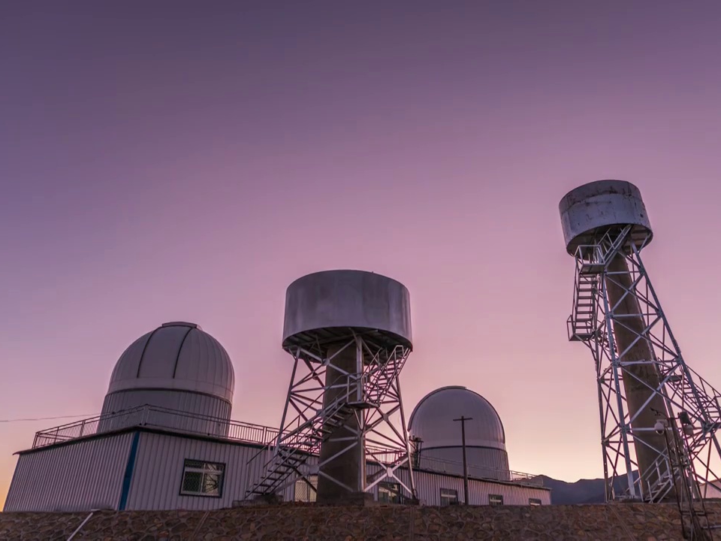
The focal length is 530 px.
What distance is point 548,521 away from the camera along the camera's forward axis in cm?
1409

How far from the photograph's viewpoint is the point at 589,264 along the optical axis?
22.9m

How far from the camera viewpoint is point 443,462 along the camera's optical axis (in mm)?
35237

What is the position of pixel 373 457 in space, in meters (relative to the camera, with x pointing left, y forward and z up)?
(-0.73, 27.96, -9.97)

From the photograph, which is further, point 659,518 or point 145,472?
point 145,472

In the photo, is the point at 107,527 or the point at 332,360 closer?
the point at 107,527

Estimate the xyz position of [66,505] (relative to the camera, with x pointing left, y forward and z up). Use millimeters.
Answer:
(11778, 21620, -9436)

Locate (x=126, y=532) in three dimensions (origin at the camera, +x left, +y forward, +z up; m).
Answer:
(7.32, 16.82, -8.22)

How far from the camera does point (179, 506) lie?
793 inches

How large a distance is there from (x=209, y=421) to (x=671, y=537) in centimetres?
2024

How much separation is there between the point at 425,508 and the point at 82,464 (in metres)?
14.6

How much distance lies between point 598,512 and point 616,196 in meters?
13.8

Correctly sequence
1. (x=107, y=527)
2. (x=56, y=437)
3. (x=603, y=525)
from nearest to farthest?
(x=603, y=525) → (x=107, y=527) → (x=56, y=437)

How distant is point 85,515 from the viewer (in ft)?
61.4

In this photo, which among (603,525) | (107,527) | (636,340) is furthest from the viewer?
(636,340)

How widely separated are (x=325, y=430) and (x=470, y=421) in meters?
19.9

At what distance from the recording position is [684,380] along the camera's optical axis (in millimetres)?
19983

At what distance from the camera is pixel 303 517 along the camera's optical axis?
15866 mm

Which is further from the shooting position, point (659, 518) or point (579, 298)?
point (579, 298)

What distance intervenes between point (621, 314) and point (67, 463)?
79.9 ft

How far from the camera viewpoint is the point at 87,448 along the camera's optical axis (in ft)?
71.9

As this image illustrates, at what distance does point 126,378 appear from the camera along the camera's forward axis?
2647 centimetres

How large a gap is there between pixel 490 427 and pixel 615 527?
25993 mm
